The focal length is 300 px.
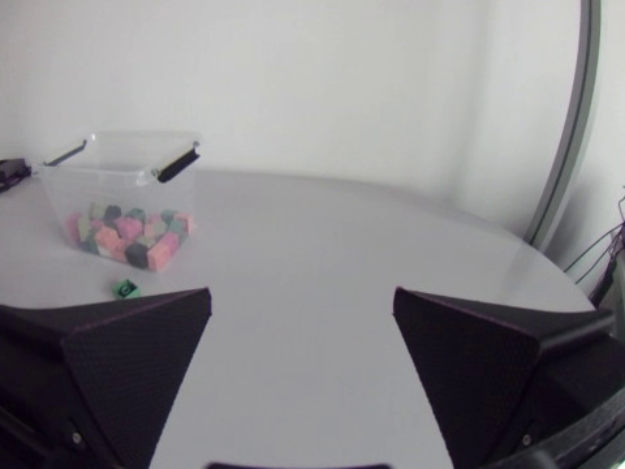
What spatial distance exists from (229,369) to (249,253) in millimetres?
215

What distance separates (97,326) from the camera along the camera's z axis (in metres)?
0.044

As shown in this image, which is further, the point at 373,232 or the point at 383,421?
the point at 373,232

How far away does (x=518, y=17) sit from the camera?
18.51 inches

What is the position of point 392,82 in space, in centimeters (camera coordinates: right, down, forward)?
(19.3, -35.8, 62.0)

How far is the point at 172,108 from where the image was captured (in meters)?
0.666

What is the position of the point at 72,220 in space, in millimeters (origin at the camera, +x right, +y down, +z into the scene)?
(-408, -17, 382)

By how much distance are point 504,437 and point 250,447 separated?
271mm

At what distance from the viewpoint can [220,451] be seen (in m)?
0.221

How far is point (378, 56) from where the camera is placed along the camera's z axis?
23.08 inches

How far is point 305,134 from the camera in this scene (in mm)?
705

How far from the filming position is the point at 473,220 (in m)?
0.640

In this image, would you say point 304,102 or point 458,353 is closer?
point 458,353

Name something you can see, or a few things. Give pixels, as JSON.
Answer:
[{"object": "container", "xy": [115, 170]}]

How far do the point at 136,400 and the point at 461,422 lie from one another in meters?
0.080

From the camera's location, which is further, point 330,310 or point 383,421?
point 330,310

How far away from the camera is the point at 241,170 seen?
30.07 inches

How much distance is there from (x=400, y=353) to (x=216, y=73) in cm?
69.6
